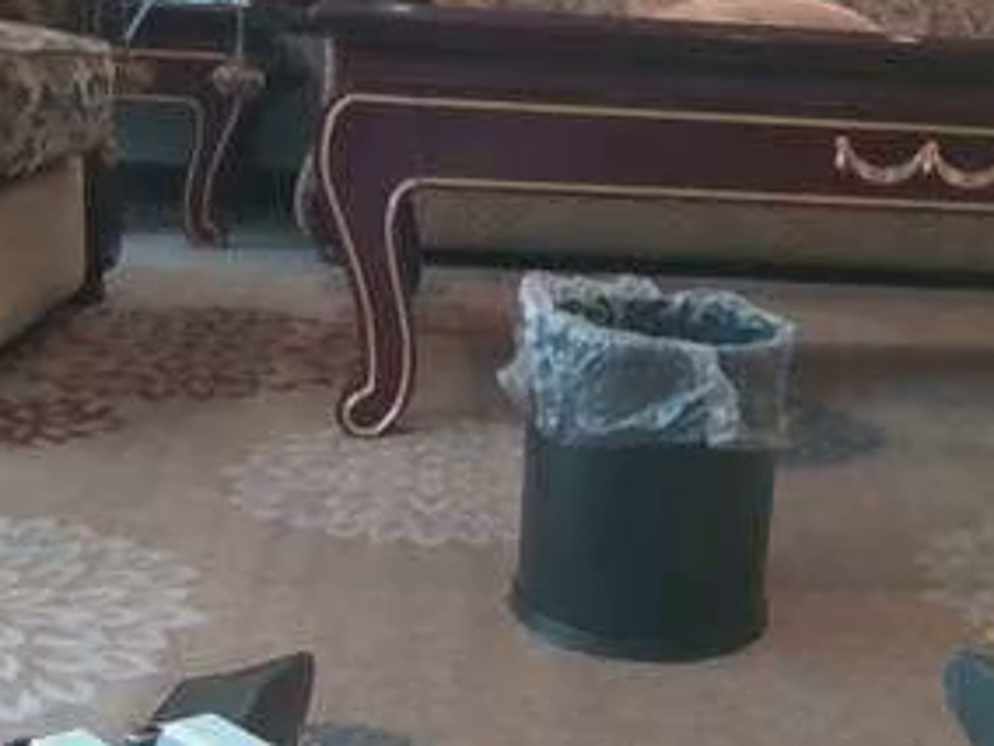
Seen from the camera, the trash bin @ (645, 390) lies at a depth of one hundred eight centimetres.
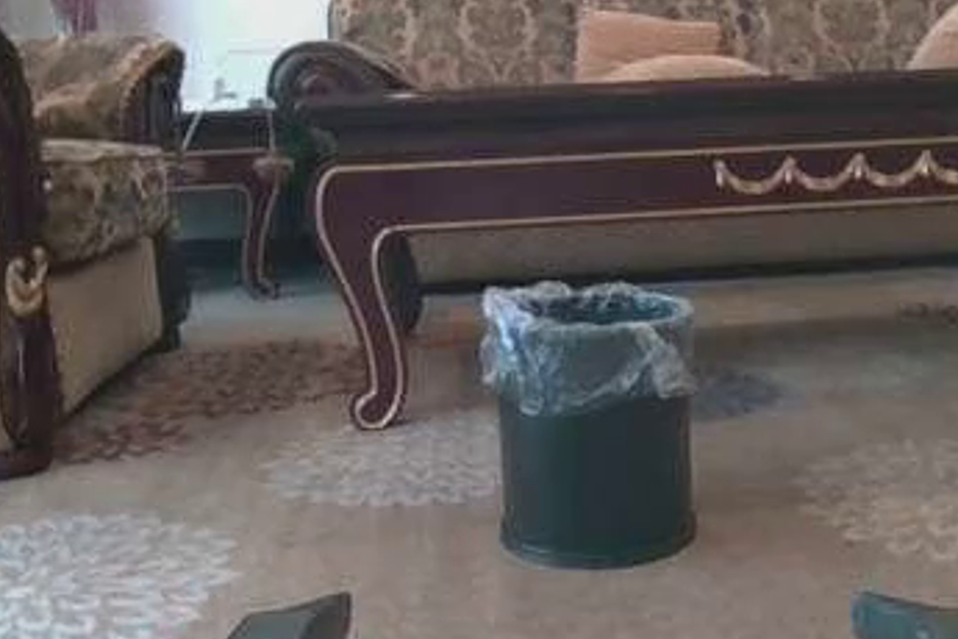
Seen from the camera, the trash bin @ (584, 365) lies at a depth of one hundred twelve centimetres.
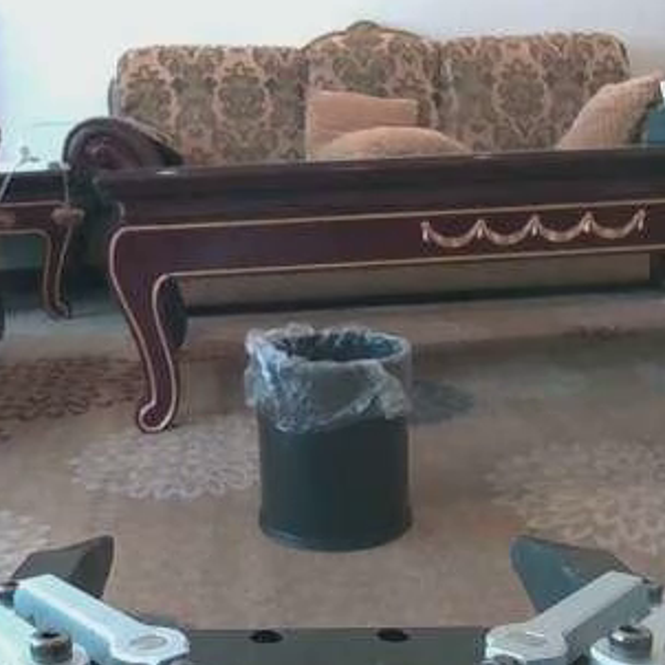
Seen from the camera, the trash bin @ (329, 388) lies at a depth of one hundred thirteen centimetres.
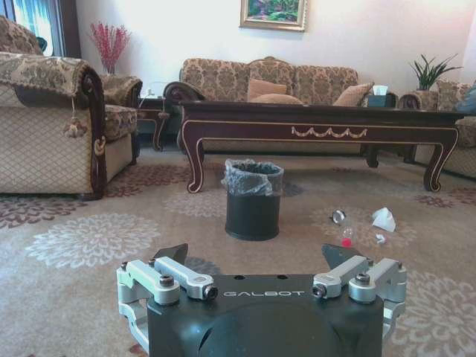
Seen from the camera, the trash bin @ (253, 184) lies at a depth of one hundred eight centimetres.
